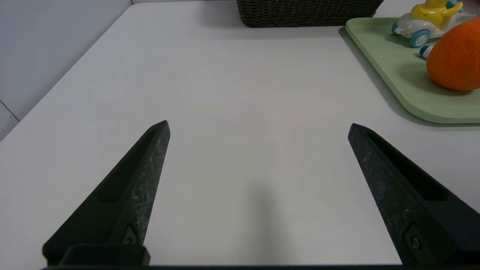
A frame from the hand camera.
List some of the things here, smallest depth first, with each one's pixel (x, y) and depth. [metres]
1. orange pumpkin: [453, 63]; 0.255 m
2. green tray: [400, 65]; 0.320 m
3. blue and white marker: [425, 50]; 0.325 m
4. yellow and white toy car: [432, 19]; 0.341 m

